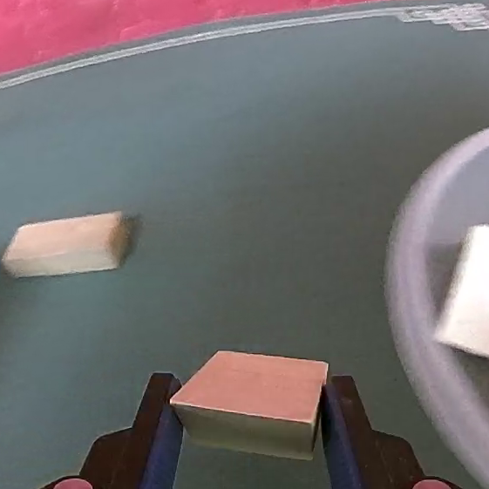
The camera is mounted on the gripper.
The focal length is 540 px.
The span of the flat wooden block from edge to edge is 3 cm.
